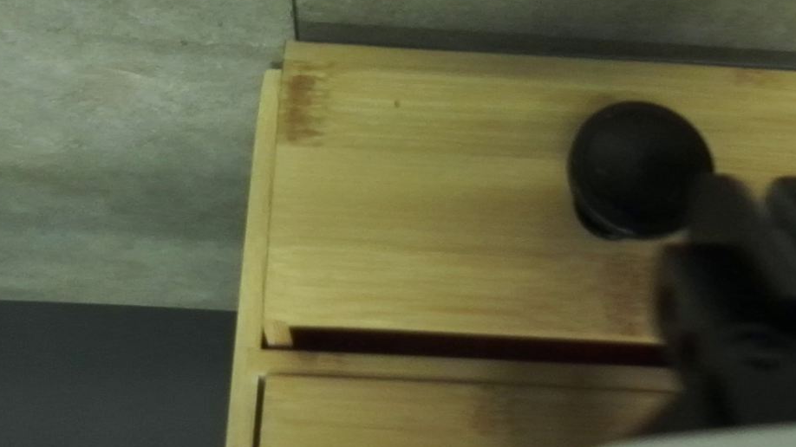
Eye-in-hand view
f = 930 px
Input: In a left-to-right scan of the image, is the round black knob met after or before the midpoint?
A) after
B) before
Output: A) after
Input: Does a rightward nudge carry the round black knob away from the centre or toward the centre of the image?
A) away from the centre
B) toward the centre
Output: A) away from the centre
